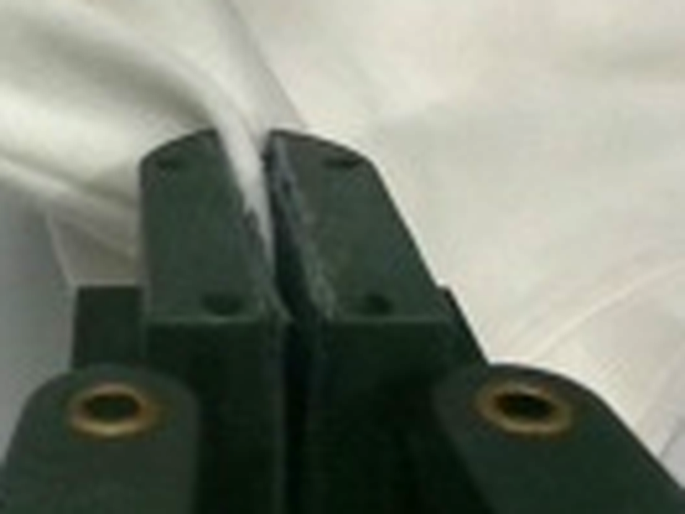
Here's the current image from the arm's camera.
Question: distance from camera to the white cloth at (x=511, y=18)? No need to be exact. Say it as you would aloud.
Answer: two hundred fifty-two millimetres

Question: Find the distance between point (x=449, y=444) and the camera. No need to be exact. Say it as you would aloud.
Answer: seventy-one millimetres

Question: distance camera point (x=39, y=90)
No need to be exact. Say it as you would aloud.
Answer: one hundred nine millimetres

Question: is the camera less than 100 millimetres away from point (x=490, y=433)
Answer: yep

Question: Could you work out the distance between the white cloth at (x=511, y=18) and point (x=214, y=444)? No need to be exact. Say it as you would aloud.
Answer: one hundred ninety millimetres

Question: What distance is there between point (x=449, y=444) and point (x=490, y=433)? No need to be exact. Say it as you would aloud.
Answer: three millimetres

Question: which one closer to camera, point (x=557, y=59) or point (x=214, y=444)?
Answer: point (x=214, y=444)

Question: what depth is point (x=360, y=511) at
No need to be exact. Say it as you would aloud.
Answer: eighty-two millimetres

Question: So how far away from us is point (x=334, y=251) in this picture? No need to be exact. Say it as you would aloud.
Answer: eighty-nine millimetres

